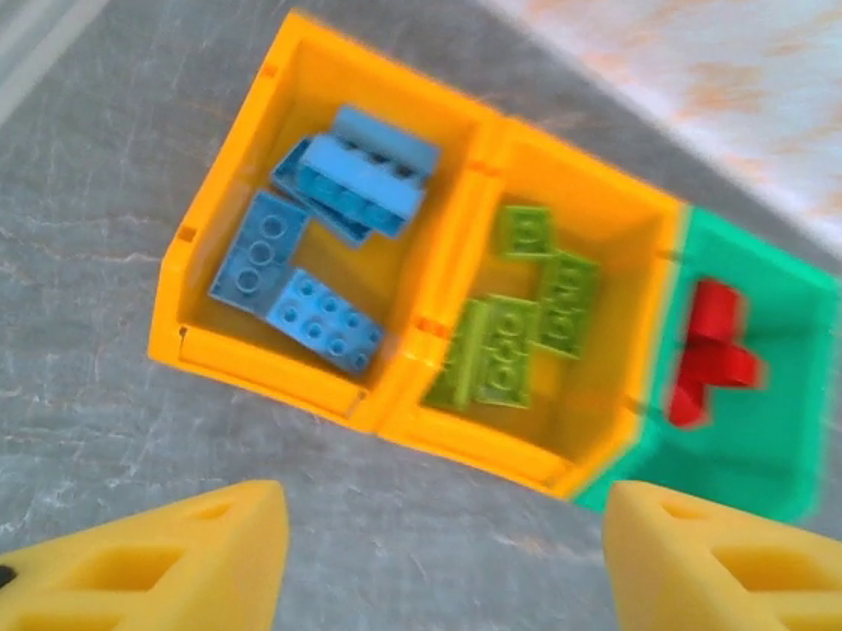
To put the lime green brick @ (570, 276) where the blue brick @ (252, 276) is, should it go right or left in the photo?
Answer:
Left
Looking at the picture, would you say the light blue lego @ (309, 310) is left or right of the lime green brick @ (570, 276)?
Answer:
Left
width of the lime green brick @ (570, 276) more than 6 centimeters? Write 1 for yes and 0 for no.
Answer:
0
